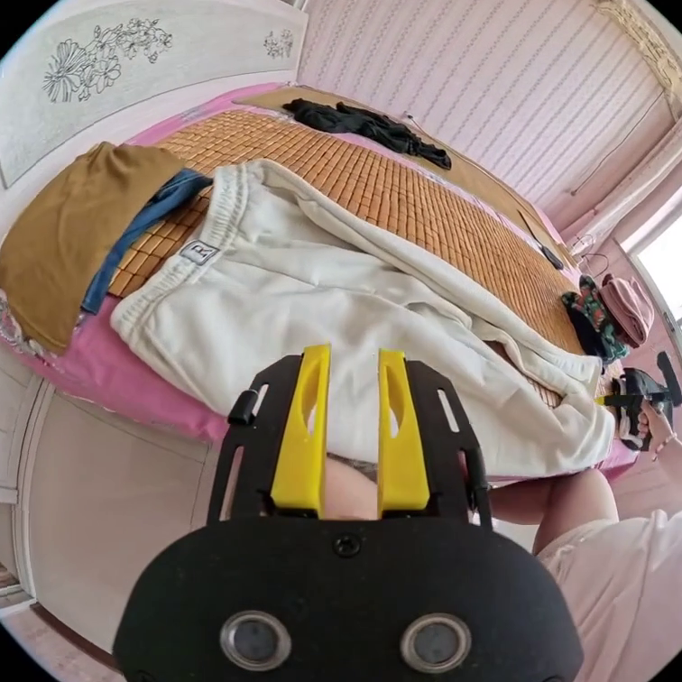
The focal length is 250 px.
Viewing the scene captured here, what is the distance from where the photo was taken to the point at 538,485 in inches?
18.90

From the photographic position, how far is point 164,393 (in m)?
0.246

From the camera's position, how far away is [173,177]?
295 millimetres

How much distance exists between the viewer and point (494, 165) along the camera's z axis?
1.402m

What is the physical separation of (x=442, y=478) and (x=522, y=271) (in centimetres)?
87.9

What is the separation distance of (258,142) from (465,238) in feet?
2.058

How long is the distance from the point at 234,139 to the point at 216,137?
51 mm

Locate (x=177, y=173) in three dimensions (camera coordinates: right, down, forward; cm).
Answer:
(-25.8, -25.9, 29.8)

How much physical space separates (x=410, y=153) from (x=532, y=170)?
135.1 cm

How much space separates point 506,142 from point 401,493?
220.0 centimetres

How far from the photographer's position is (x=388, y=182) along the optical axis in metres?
0.627

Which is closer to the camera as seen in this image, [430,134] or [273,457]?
[273,457]

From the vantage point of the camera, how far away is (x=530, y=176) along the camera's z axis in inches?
53.75

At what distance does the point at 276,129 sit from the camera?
62.3cm

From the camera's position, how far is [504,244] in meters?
0.735

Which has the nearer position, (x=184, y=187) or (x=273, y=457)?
(x=273, y=457)

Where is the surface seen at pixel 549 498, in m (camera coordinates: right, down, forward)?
(0.528, 0.403, 0.431)

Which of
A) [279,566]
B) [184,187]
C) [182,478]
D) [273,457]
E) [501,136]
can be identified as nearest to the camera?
[279,566]

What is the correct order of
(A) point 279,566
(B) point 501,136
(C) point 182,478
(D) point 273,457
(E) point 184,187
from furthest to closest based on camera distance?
(B) point 501,136 → (C) point 182,478 → (E) point 184,187 → (D) point 273,457 → (A) point 279,566

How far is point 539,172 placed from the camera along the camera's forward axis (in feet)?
4.309

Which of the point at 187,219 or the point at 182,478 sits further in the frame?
the point at 182,478

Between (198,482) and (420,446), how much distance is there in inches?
29.23

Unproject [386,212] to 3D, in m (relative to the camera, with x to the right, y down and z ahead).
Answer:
(0.101, -0.292, 0.529)
